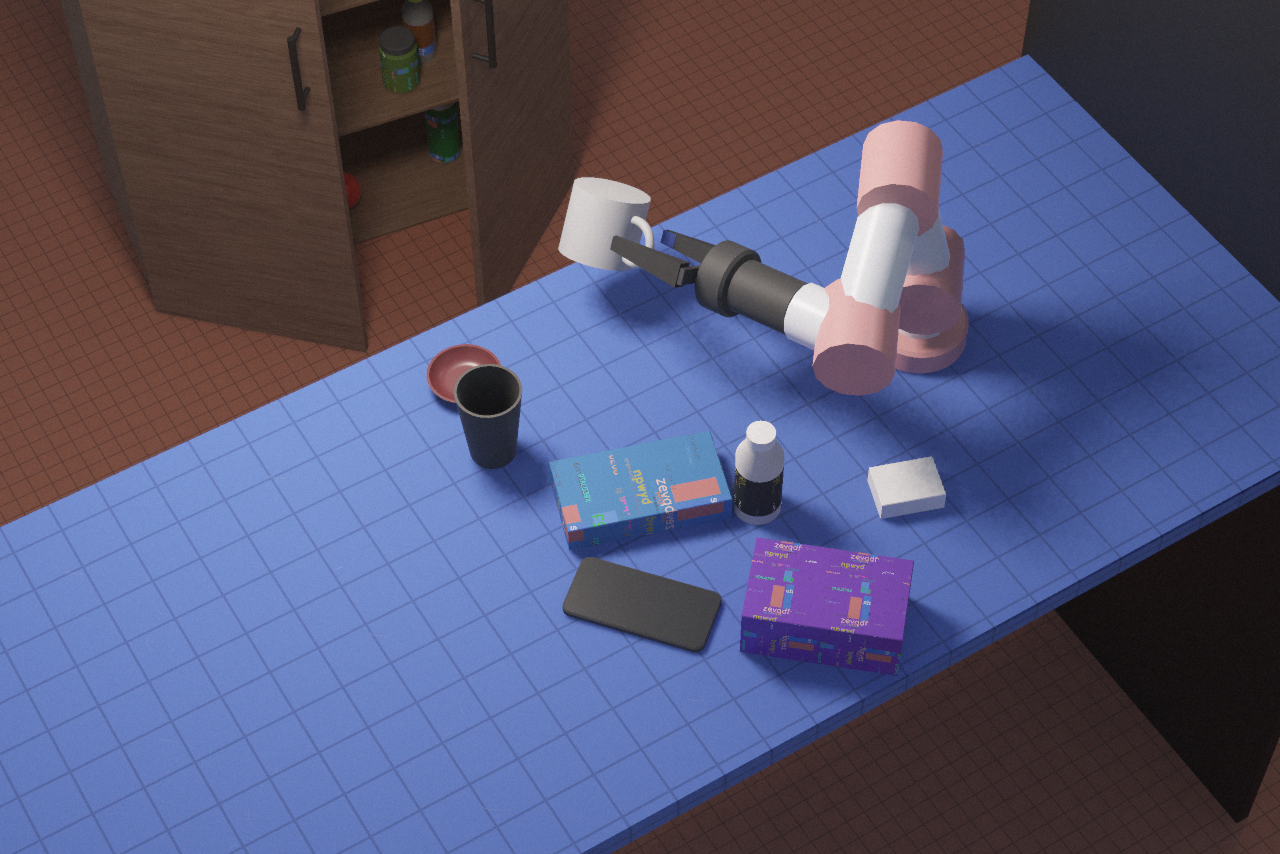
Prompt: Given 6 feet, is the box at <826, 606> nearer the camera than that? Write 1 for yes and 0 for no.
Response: 0

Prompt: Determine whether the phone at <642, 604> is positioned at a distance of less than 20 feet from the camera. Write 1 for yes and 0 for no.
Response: 1

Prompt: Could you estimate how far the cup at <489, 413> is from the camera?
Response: 8.6 feet

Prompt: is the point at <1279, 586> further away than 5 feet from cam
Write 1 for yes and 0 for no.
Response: 1

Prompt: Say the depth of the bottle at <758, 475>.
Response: 8.2 feet

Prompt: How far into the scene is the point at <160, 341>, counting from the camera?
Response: 12.9 feet

